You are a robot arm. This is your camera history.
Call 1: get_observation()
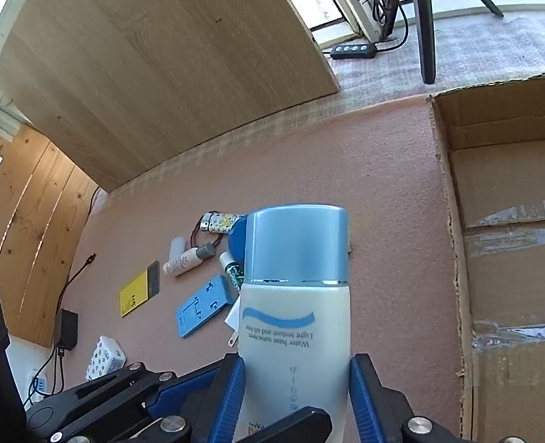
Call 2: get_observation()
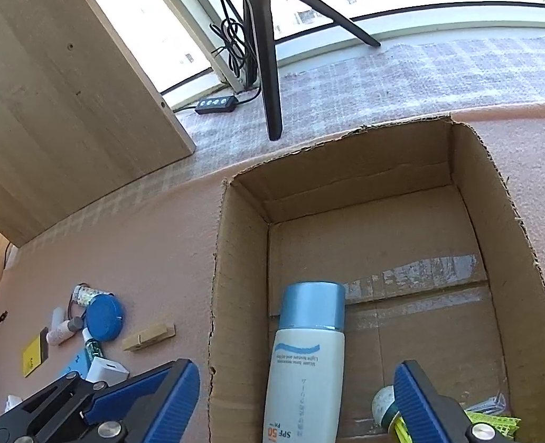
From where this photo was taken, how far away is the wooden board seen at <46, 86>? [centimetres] 31.5
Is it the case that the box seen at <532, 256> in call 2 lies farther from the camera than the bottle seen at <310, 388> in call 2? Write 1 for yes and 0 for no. 0
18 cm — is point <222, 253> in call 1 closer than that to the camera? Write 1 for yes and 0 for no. 0
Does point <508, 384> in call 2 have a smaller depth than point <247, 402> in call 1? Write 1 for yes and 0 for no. 0
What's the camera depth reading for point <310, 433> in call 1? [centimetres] 8.9
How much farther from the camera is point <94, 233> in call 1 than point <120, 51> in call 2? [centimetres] 34.1
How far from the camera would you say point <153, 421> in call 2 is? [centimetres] 7.3
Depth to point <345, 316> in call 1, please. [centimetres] 11.1
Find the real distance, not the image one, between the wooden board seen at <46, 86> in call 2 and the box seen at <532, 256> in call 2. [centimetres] 49.0
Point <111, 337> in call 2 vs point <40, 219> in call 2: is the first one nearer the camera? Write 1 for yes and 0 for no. 1
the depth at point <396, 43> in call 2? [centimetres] 35.1
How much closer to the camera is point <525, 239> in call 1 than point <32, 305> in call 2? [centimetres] 24.8
